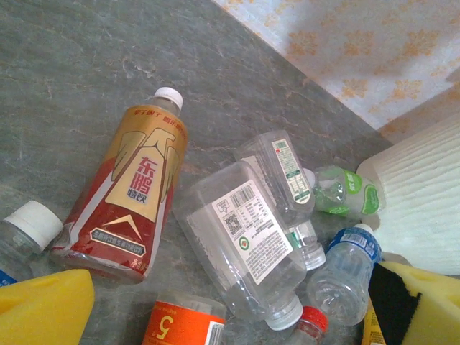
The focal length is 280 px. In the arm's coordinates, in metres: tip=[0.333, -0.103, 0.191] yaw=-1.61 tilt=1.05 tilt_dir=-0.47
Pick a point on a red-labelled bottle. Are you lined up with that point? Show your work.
Red-labelled bottle: pixel (126, 194)
Going straight down, the gripper lands at: (103, 298)
Error right in the picture ≈ -0.012 m (measured parallel to the ground, though from here the point appears right of the landing spot)
Error up in the picture ≈ 0.066 m
Picture right, in the arm's axes = (cos(yaw), sin(yaw)) = (cos(-1.61), sin(-1.61)) = (-0.039, -0.999)
Picture up, in the arm's axes = (-sin(yaw), cos(yaw)) = (0.999, -0.039)
Move = error right · picture right + error up · picture up = -0.012 · (-0.039, -0.999) + 0.066 · (0.999, -0.039) = (0.066, 0.009) m
New position = tip + move = (0.333, -0.103) + (0.066, 0.009) = (0.399, -0.094) m
Distance to move = √(0.066² + 0.009²) = 0.067 m
Lined up (within 0.02 m)? 0.067 ≥ 0.02, so no
